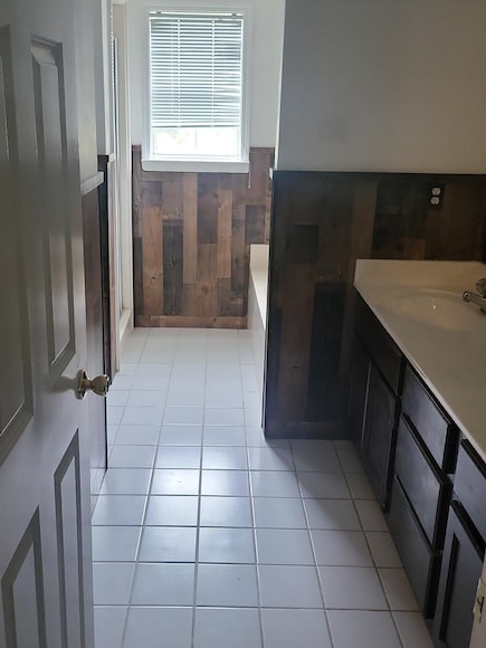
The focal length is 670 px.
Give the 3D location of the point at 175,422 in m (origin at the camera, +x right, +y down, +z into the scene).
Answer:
(-0.34, 0.50, 3.40)

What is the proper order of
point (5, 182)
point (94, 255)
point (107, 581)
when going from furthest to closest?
point (94, 255) → point (107, 581) → point (5, 182)

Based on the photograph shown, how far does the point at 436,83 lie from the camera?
111 inches

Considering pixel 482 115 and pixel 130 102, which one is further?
pixel 130 102

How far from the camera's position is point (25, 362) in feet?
3.65

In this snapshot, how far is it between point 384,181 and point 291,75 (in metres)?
0.60

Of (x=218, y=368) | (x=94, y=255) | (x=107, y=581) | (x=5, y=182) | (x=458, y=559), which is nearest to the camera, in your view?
(x=5, y=182)

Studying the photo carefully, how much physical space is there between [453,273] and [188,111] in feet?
7.37

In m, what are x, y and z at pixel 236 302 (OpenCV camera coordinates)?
(-0.05, -0.16, 4.74)

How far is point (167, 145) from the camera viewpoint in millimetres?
4456

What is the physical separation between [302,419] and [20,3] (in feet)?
8.29

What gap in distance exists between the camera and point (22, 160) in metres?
1.06

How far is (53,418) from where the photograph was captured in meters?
1.29

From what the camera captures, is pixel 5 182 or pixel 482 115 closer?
pixel 5 182

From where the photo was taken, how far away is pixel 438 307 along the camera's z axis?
280 centimetres

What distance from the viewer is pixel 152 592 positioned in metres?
2.24

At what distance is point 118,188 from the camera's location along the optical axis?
14.1 feet

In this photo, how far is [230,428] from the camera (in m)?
3.37

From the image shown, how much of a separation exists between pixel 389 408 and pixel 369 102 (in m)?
1.29

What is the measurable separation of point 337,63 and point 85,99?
106cm

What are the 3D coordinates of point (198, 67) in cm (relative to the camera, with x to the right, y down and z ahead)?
(-29, -167, 433)

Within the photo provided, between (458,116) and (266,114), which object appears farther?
(266,114)

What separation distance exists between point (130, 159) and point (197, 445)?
80.8 inches
